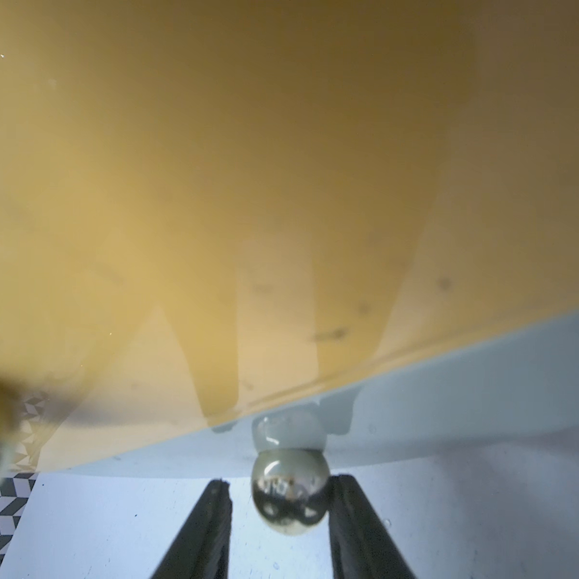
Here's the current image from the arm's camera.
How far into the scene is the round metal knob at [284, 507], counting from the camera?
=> Maybe 8.0 cm.
